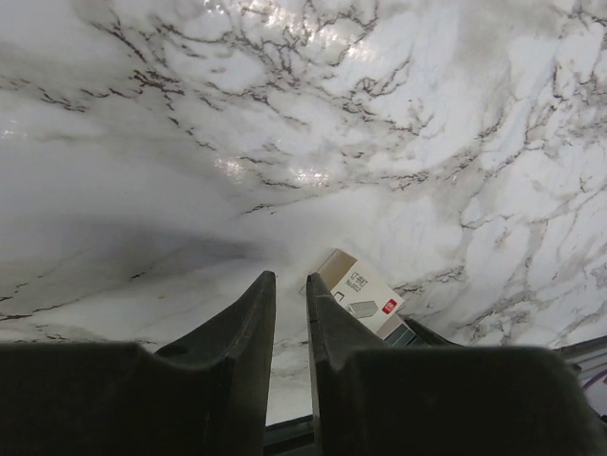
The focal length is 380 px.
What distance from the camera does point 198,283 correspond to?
0.16 metres

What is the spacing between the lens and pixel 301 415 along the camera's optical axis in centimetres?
24.3

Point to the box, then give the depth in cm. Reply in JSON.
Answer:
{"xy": [363, 295], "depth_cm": 18.9}

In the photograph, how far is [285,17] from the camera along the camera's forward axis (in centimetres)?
12.4

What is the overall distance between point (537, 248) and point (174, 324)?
0.28 metres

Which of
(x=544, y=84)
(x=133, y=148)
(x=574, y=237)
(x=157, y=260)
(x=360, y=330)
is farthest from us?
(x=574, y=237)

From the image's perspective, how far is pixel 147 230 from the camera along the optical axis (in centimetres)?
13.5

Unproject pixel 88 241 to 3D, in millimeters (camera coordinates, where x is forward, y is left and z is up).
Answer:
(127, 73, -5)

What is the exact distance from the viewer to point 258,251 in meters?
0.16

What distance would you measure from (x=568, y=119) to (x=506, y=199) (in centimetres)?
6.1

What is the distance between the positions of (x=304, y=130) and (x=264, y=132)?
0.67 inches

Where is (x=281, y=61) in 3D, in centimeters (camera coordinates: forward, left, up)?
(13.0, 0.7, 5.7)

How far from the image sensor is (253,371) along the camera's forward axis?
0.277 feet

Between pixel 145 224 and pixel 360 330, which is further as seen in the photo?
pixel 145 224

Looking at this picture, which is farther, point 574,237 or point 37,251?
point 574,237

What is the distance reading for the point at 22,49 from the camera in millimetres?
97

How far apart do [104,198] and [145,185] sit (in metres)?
0.01

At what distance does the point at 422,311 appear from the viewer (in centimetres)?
25.6
